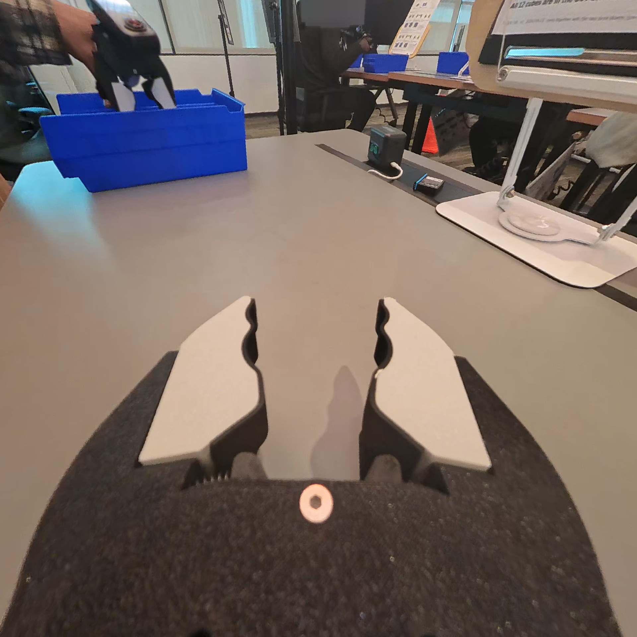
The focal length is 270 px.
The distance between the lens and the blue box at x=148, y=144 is 419 mm.
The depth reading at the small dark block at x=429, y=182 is 466 mm.
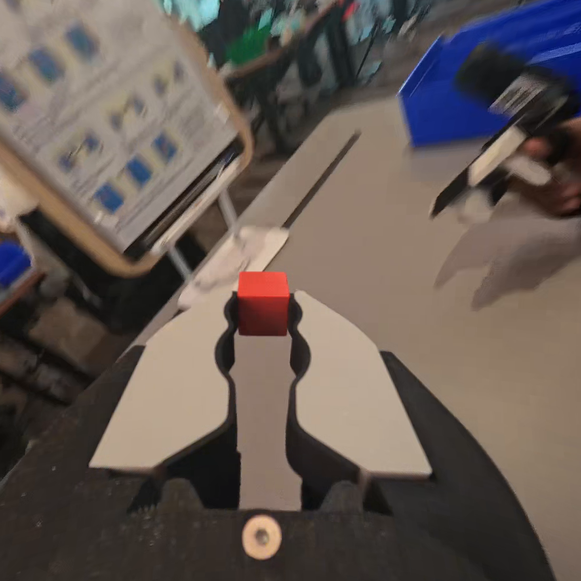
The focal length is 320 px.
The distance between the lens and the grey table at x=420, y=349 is 370 mm.
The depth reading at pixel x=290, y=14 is 2693 mm.
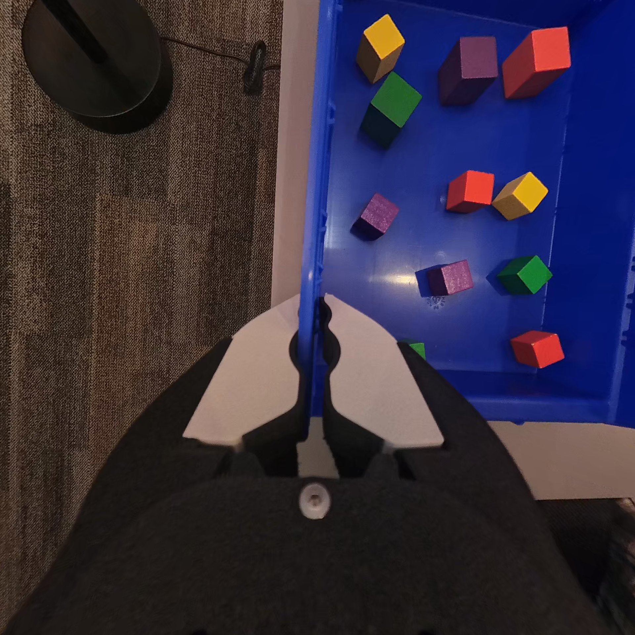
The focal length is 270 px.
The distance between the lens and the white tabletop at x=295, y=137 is 189 mm.
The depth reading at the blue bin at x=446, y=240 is 201 mm.
